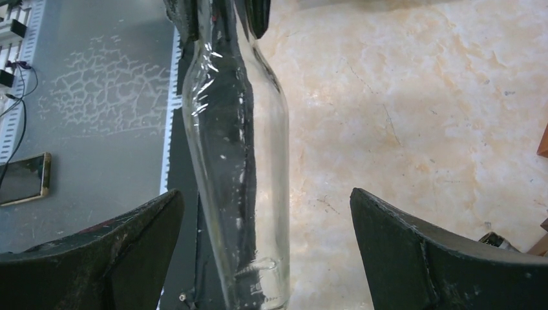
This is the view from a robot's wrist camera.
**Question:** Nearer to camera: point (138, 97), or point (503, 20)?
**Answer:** point (503, 20)

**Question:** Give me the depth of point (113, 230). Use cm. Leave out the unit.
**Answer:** 8.9

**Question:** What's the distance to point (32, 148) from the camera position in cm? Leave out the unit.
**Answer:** 51.3

